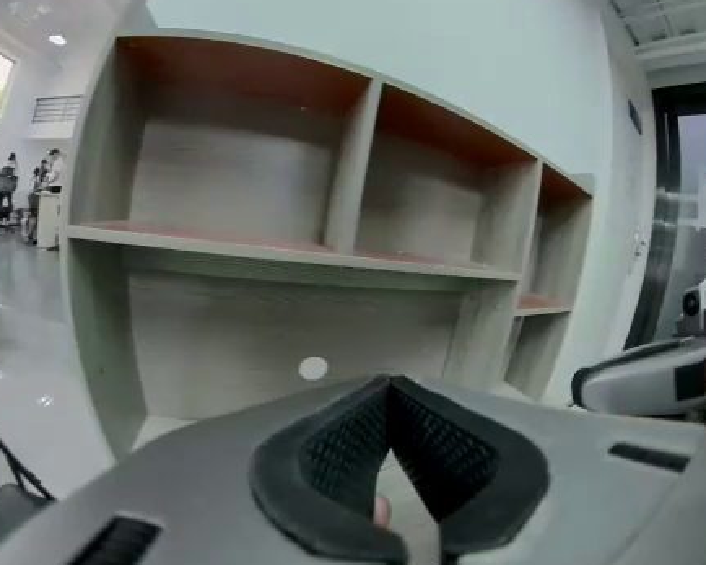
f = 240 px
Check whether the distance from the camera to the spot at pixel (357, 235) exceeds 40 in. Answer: No
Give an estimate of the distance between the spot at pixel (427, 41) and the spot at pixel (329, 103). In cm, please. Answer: Approximately 26.4 cm
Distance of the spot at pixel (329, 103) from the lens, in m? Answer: Approximately 0.298 m
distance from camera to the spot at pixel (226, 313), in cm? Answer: Approximately 37.5 cm
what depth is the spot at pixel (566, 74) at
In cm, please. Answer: Approximately 42.5 cm
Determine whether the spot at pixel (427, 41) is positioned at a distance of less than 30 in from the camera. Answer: Yes
